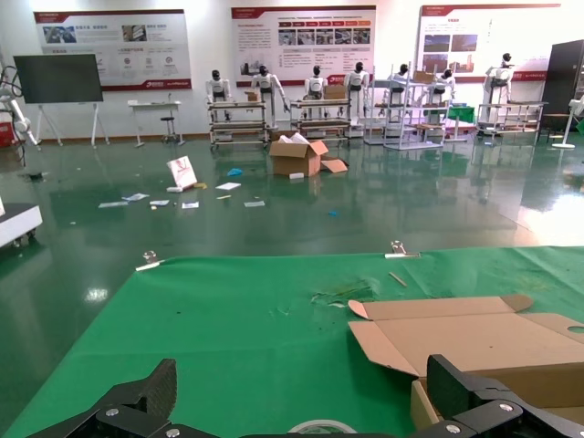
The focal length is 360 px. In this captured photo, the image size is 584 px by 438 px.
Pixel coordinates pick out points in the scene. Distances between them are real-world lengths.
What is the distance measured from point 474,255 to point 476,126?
6033mm

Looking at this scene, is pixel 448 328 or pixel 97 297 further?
pixel 97 297

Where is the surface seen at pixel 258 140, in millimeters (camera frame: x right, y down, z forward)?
(-503, -1260, 5855)

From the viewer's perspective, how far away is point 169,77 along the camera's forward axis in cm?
569.6

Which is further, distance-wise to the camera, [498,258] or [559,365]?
[498,258]

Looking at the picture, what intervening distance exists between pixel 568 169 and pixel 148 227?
475.5 cm

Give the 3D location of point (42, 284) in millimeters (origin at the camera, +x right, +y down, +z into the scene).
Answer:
(-1441, 391, 2066)

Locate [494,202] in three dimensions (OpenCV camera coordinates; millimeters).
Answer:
(1919, -142, 3334)

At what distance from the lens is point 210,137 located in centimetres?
609.0

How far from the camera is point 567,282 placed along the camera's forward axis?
69.1 centimetres

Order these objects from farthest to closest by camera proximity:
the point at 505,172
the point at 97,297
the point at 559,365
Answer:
the point at 505,172, the point at 97,297, the point at 559,365

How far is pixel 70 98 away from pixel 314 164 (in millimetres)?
4210

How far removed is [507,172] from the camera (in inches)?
166.11

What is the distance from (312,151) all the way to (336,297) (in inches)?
145.92

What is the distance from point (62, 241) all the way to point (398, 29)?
18.708 ft

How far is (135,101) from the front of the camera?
5894mm

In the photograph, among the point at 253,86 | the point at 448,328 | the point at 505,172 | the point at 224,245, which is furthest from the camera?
the point at 253,86

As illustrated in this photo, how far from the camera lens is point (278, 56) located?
576.0 centimetres

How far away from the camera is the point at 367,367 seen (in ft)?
1.57

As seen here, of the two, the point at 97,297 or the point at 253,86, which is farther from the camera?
the point at 253,86

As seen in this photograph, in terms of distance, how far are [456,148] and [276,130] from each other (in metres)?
2.77

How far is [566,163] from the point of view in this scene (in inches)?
175.91

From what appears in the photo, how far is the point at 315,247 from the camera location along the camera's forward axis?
259.1 centimetres
